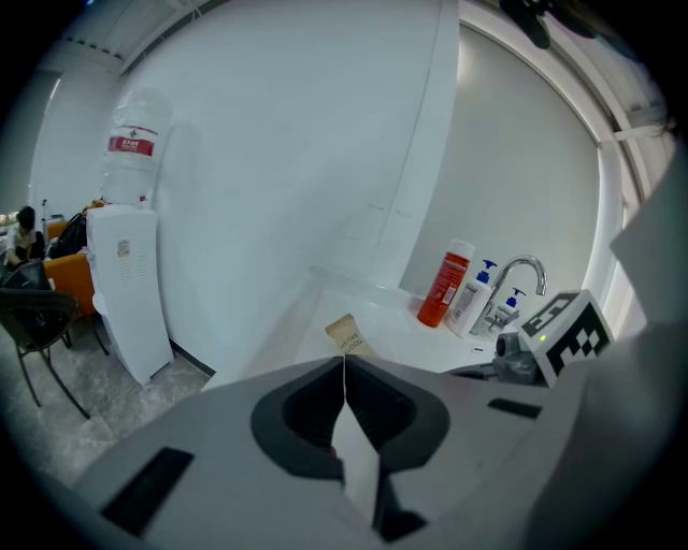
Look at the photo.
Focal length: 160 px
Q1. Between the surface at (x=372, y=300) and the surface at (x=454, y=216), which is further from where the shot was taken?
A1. the surface at (x=454, y=216)

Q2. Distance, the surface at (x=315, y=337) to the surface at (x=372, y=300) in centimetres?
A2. 21.3 cm

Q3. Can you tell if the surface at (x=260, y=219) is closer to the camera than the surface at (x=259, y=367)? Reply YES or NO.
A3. NO

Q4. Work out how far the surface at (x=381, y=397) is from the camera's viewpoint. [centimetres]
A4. 6.5 cm

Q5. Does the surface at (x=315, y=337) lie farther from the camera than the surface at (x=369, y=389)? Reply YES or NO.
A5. YES

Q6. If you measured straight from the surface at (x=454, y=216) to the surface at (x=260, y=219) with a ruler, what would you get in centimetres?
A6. 65.5 cm

